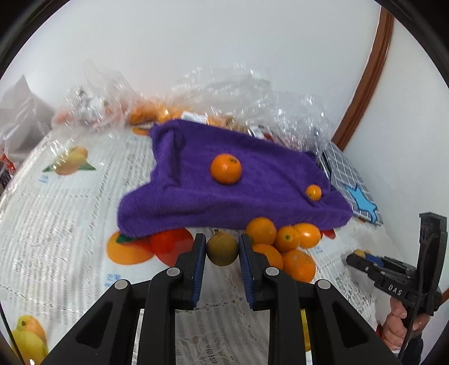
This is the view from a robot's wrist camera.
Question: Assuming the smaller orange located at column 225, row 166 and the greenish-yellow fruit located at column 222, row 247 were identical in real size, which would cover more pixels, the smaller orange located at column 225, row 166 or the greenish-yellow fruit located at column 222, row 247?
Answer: the greenish-yellow fruit

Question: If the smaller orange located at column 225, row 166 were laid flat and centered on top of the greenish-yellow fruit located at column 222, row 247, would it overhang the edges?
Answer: yes

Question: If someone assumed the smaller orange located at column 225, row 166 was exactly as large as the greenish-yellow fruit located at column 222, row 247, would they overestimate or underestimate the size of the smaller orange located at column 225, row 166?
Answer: underestimate

